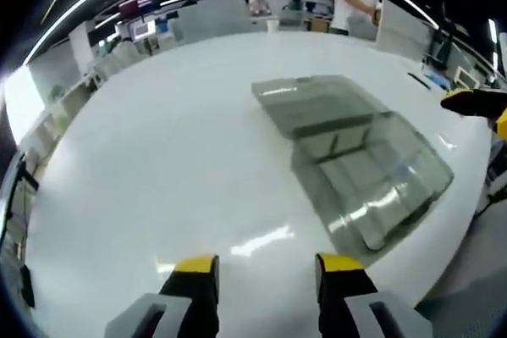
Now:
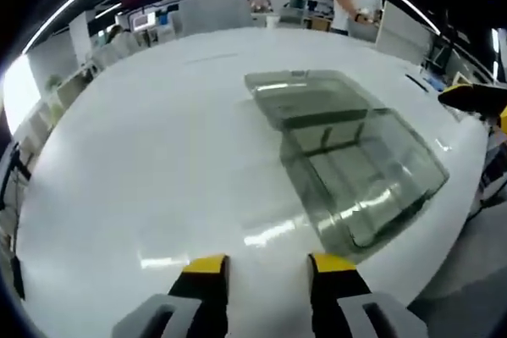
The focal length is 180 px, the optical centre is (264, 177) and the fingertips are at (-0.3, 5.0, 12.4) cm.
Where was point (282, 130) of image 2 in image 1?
[292, 138]
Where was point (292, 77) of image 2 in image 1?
[298, 84]
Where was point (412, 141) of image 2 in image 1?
[418, 142]
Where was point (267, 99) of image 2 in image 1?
[274, 107]
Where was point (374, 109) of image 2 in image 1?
[379, 113]
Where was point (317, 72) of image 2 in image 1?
[322, 77]
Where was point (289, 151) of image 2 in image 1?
[300, 158]
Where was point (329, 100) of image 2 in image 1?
[335, 106]
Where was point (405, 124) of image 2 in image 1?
[410, 126]
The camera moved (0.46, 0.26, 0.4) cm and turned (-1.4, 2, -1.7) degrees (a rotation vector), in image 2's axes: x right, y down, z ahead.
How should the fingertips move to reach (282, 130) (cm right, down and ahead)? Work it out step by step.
Same point in image 1: (292, 138)
Lens distortion: small
With the camera's turn undone = (292, 138) rotated by (1.4, -2, 1.7) degrees = (287, 134)
Parallax in x = 287 - 282 = 5 px, too small to triangulate
Estimated depth ~ 14.5 cm
Right of the camera = (x - centre x) * depth / focal length = (282 - 264) * 14.5 / 180 = 1.4 cm
Down from the camera = (y - centre y) * depth / focal length = (130 - 177) * 14.5 / 180 = -3.8 cm
From the fingertips = (right, down, depth) - fingertips = (1.4, -3.8, 14.5) - (-0.3, 5.0, 12.4) = (1.7, -8.8, 2.1) cm
If I closed now, would that point be between the fingertips? no
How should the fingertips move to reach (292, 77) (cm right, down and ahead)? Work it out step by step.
Same point in image 1: (298, 84)
Lens distortion: too large to triangulate
Estimated depth ~ 23.1 cm
Right of the camera ~ 4.0 cm
Down from the camera ~ -14.5 cm
From the fingertips = (right, down, depth) - fingertips = (4.0, -14.5, 23.1) - (-0.3, 5.0, 12.4) = (4.3, -19.5, 10.7) cm
If I closed now, would that point be between the fingertips? no
